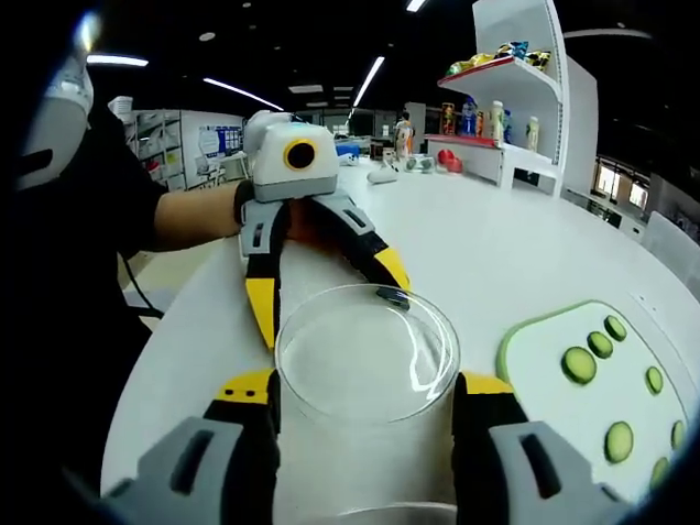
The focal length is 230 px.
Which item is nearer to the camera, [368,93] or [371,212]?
[371,212]

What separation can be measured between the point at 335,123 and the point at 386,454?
279.02 inches

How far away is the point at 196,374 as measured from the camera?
114mm

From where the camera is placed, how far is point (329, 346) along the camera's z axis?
0.462ft

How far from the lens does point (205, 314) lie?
0.165 metres

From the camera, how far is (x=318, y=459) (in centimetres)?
7.8

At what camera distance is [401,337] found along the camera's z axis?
0.476ft

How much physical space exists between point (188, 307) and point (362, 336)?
0.157 metres

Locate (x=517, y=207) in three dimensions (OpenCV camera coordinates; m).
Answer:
(0.411, -0.137, 0.451)

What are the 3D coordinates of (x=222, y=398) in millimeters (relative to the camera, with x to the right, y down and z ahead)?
(-50, 52, 69)

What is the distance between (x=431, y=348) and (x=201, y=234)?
32.5 centimetres

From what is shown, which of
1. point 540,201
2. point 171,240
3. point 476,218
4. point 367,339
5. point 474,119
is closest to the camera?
point 367,339

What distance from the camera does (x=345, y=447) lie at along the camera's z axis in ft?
0.276

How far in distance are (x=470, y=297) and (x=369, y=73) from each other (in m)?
5.749

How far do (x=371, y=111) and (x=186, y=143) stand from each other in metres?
5.007

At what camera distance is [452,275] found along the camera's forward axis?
0.207 metres

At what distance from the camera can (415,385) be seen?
11.3cm

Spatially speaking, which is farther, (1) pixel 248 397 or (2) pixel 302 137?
(2) pixel 302 137

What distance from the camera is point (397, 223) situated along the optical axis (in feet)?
1.072

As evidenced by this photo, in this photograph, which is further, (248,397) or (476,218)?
(476,218)

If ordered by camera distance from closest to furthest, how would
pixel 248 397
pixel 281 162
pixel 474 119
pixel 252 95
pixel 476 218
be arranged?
pixel 248 397 < pixel 281 162 < pixel 476 218 < pixel 474 119 < pixel 252 95

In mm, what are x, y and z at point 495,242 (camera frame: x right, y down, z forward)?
(198, -27, 271)

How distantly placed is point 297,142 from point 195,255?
2468 millimetres
